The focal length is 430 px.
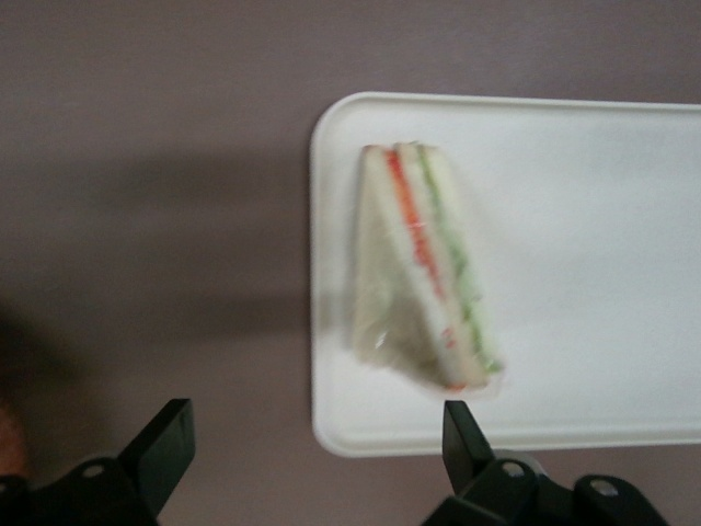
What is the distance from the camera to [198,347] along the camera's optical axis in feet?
1.009

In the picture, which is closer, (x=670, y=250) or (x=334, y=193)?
(x=334, y=193)

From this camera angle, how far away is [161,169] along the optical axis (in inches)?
10.45

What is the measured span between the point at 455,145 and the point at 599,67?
0.101 m

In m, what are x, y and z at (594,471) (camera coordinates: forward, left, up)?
(0.375, -0.214, -0.180)

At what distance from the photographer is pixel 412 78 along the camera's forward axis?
0.259 meters

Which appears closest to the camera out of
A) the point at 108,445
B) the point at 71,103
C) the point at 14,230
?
the point at 71,103

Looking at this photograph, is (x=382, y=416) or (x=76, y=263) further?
(x=382, y=416)

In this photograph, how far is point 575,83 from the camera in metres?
0.267

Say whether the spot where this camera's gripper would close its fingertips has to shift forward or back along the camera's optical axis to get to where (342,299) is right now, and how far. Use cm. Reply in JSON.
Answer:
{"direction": "forward", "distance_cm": 13.6}

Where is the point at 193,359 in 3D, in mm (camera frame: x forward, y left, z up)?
(310, 117, -67)

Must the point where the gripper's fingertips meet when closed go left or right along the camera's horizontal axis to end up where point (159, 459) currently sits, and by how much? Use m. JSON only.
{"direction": "left", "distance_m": 0.044}

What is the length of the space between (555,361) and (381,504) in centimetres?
19.3

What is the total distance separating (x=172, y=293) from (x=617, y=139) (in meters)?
0.317

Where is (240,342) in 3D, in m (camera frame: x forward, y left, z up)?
(0.309, 0.082, -0.054)

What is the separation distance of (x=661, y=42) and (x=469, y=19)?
123 millimetres

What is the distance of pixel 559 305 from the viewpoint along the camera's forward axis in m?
0.316

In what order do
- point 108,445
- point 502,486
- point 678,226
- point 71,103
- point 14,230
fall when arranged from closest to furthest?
point 502,486, point 71,103, point 14,230, point 678,226, point 108,445

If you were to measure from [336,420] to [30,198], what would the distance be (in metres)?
0.260

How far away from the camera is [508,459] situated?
0.106 meters

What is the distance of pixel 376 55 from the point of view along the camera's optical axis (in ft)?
0.831

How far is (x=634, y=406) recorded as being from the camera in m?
0.352

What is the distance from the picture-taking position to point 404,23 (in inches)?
9.80

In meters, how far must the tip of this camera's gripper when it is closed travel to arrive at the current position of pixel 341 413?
0.180

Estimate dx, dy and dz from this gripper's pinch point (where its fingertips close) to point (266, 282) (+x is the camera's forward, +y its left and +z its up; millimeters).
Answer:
(132, 48, 43)

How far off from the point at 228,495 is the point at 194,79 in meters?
0.320

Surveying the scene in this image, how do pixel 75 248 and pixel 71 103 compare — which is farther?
pixel 75 248
